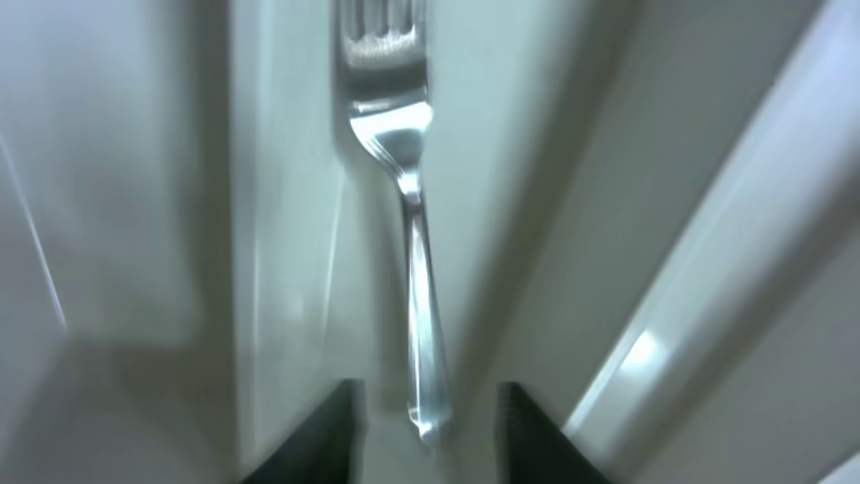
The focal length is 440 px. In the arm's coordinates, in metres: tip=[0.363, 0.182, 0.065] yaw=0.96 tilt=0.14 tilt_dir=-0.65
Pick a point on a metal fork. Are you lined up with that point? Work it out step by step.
Metal fork: pixel (383, 46)
Going straight down, the gripper lands at: (428, 234)
Offset right in the image ≈ -0.012 m
Offset up in the image ≈ 0.061 m
Image right, in the arm's axes = (cos(yaw), sin(yaw)) = (cos(0.96), sin(0.96)) = (0.574, 0.819)
Image up, in the arm's axes = (-sin(yaw), cos(yaw)) = (-0.819, 0.574)
Move = offset right × image right + offset up × image up = -0.012 × (0.574, 0.819) + 0.061 × (-0.819, 0.574) = (-0.057, 0.025) m
Goal = tip + move = (0.363, 0.182) + (-0.057, 0.025) = (0.306, 0.207) m
Distance to move = √((-0.057)² + 0.025²) = 0.062 m
Lined up (within 0.02 m)? 0.062 ≥ 0.02, so no
